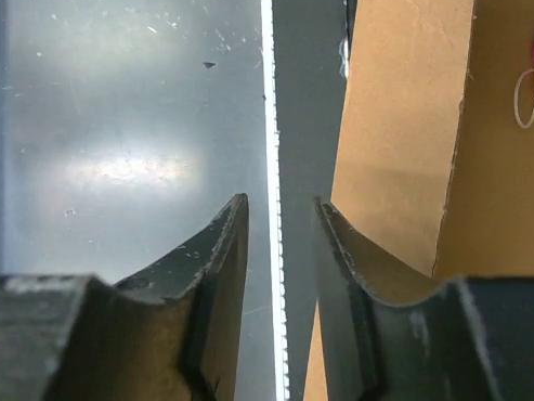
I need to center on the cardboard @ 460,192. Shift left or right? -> Right.
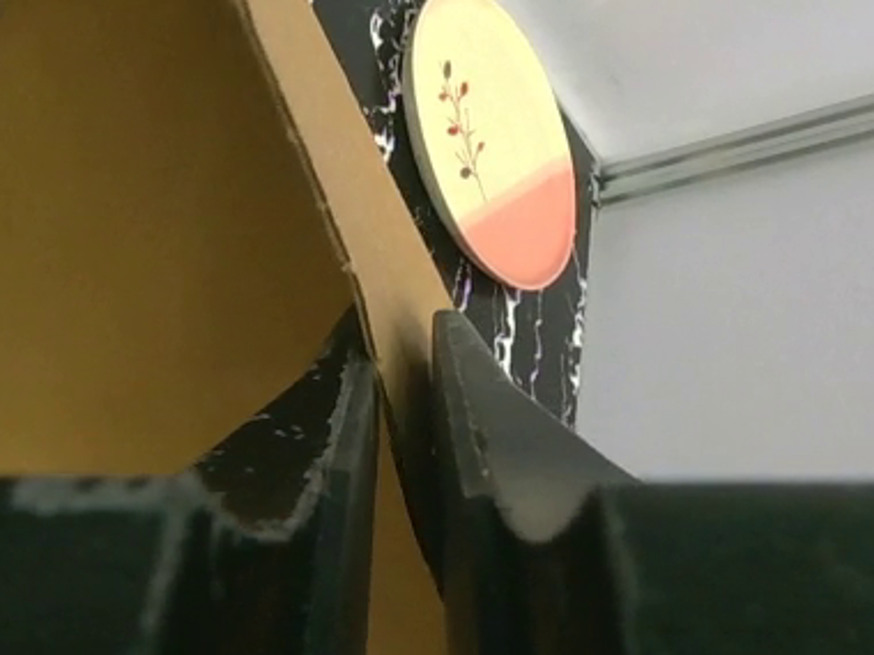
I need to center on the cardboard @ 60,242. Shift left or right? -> Left.
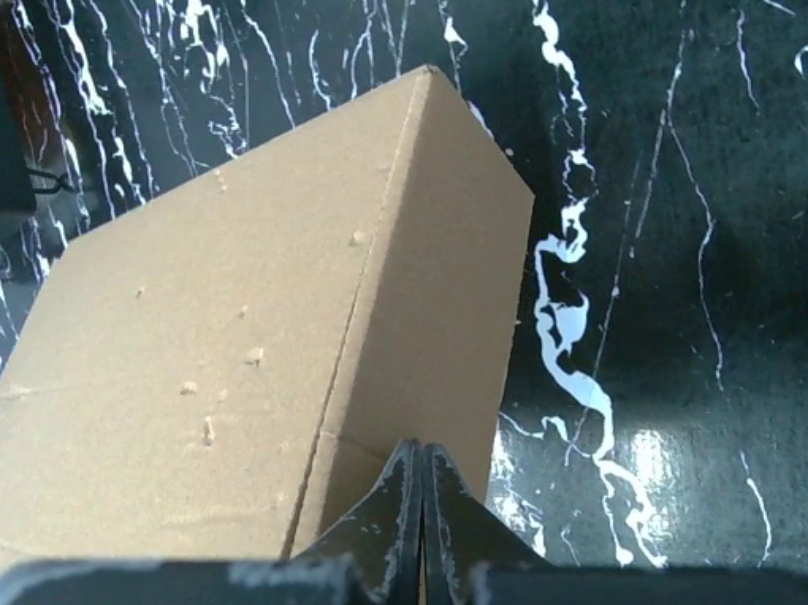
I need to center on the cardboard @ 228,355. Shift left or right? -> Left.
